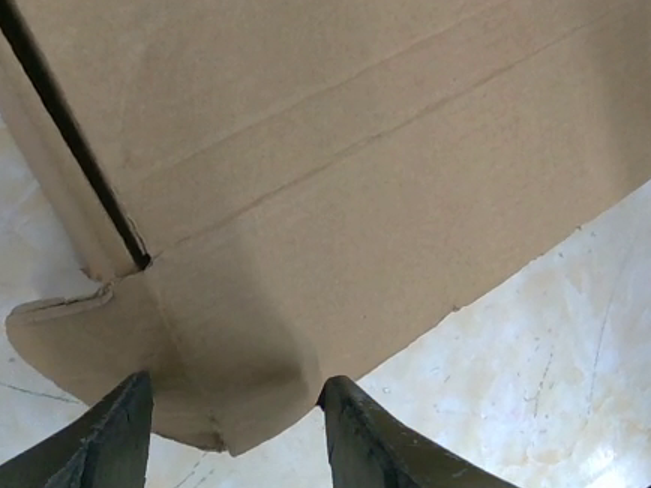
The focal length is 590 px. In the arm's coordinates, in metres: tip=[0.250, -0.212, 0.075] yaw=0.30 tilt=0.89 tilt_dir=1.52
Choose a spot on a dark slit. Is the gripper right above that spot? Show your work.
Dark slit: pixel (56, 113)
Going straight down, the gripper lands at: (245, 391)
Offset right in the picture ≈ -0.045 m
Offset up in the picture ≈ 0.064 m
Picture right, in the arm's axes = (cos(yaw), sin(yaw)) = (cos(0.30), sin(0.30)) = (0.955, 0.296)
Picture up, in the arm's axes = (-sin(yaw), cos(yaw)) = (-0.296, 0.955)
Move = offset right × picture right + offset up × picture up = -0.045 × (0.955, 0.296) + 0.064 × (-0.296, 0.955) = (-0.062, 0.048) m
Goal = tip + move = (0.250, -0.212) + (-0.062, 0.048) = (0.188, -0.164) m
Distance to move = √((-0.062)² + 0.048²) = 0.078 m
Lined up (within 0.02 m)? 0.078 ≥ 0.02, so no
